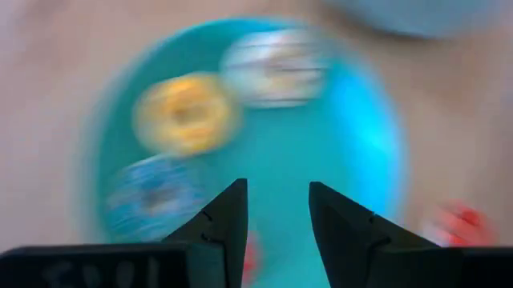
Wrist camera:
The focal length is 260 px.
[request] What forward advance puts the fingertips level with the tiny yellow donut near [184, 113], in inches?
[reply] 3.2 in
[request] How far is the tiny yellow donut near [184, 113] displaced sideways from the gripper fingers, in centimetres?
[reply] 6.2 cm left
